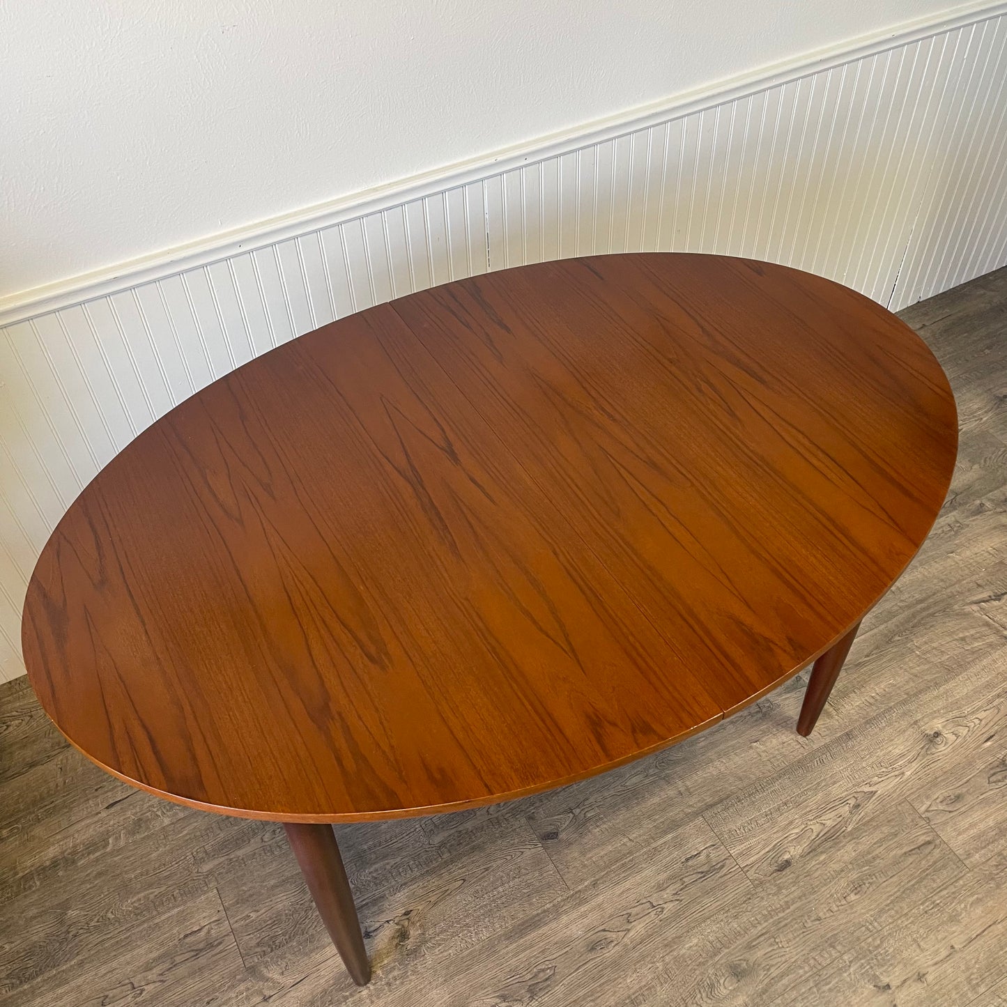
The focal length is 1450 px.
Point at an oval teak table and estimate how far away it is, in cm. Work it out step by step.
Location: (488, 543)
Opposite edges: (37, 690), (947, 395)
Size in pixels = sqrt((947 - 37)^2 + (690 - 395)^2) = 957 px
Actual size ≈ 163.1 cm
Distance from the camera = focal length * actual size / size in pixels = 1450 * 163.1 / 957 = 247.1 cm
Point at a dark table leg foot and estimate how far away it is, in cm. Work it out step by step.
Location: (332, 892)
Opposite edges: (305, 826), (366, 985)
Size in pixels = sqrt((366 - 305)^2 + (985 - 826)^2) = 170 px
Actual size ≈ 29.4 cm
Distance from the camera = focal length * actual size / size in pixels = 1450 * 29.4 / 170 = 250.8 cm
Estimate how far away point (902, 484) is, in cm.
251.3
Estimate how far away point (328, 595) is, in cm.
238.7
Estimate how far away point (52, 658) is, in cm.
232.6
